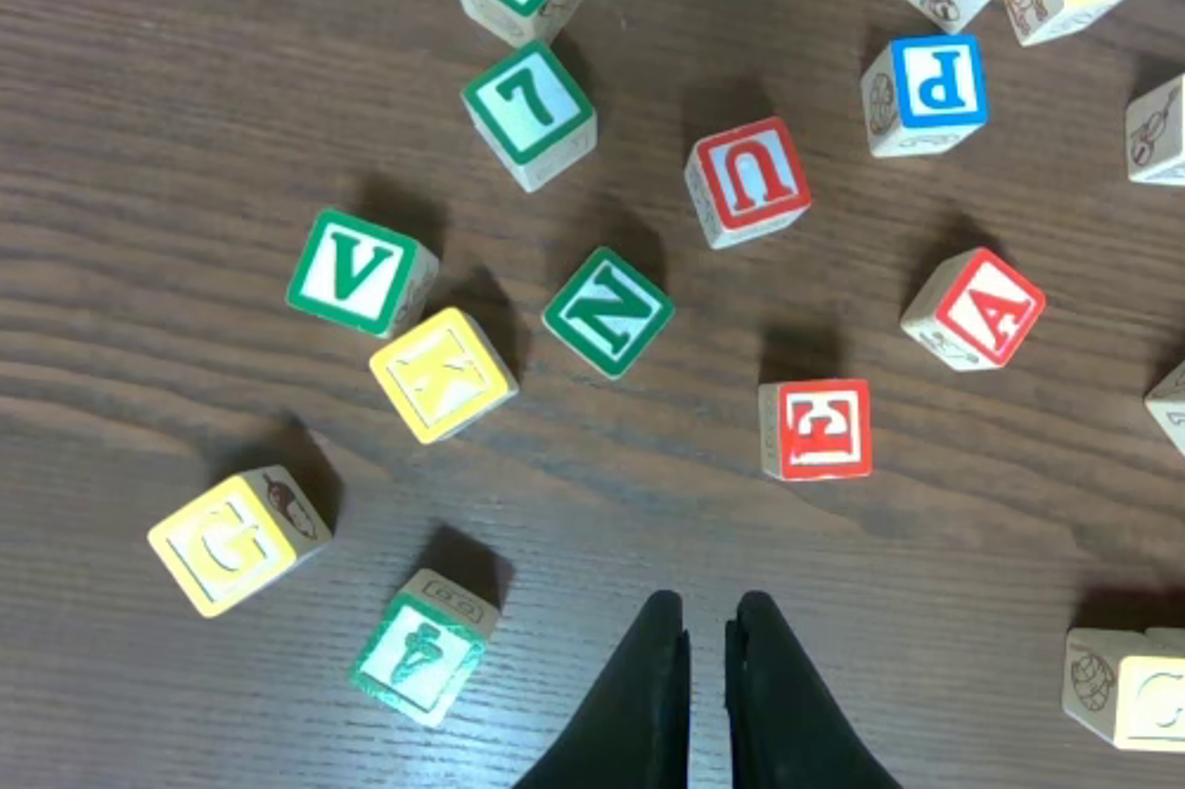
In pixel coordinates with the origin at the top-left and y increasing downward, which has the smaller y value: the cropped cube seen at (x=425, y=650) or the green picture cube seen at (x=610, y=311)?
the green picture cube
Measuring how far the green picture cube seen at (x=610, y=311) is from the cropped cube seen at (x=425, y=650), with the tape's end hooked on the cropped cube seen at (x=425, y=650), which way does the tape run across the photo: right or left?
right
If the cropped cube seen at (x=425, y=650) is pushed straight away from the green picture cube seen at (x=610, y=311), which way does the cropped cube seen at (x=425, y=650) slide in the image, right or left?
left
